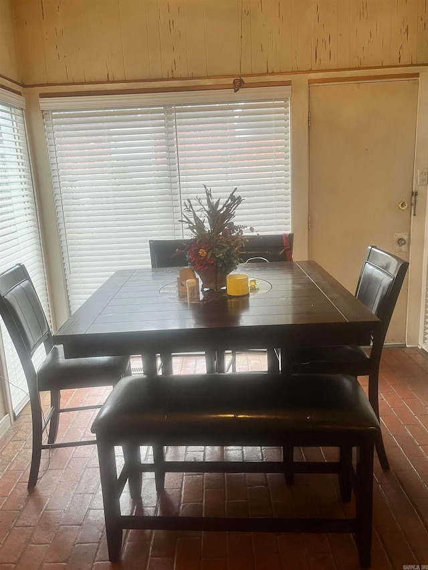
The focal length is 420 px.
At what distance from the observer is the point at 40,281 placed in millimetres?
3150

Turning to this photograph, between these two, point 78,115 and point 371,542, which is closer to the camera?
point 371,542

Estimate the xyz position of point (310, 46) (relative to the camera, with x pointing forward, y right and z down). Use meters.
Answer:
(2.95, 0.67, -1.66)

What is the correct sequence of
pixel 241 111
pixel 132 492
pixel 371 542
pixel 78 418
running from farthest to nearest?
pixel 241 111 → pixel 78 418 → pixel 132 492 → pixel 371 542

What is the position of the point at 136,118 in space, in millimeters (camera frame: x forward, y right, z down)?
(3062, -558, -1203)

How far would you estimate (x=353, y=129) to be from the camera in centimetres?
306

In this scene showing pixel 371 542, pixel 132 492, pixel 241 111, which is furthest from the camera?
pixel 241 111

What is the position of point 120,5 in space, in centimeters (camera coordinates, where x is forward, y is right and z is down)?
(290, -64, -192)

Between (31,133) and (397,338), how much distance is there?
10.5 feet

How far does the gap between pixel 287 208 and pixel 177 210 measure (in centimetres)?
83

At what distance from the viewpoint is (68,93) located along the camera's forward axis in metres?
3.00

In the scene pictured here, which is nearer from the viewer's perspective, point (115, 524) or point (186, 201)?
point (115, 524)

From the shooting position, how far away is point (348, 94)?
3.01 metres

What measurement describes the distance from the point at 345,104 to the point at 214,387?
237 centimetres

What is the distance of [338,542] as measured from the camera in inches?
62.9

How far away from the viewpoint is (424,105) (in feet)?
9.82

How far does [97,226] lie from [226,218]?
169 centimetres

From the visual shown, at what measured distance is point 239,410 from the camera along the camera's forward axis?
1500 mm

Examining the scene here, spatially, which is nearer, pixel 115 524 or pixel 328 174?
pixel 115 524

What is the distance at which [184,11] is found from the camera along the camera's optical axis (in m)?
2.92

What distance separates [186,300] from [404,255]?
2.14 metres

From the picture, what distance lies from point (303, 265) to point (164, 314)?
1109 mm

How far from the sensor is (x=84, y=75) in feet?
9.84
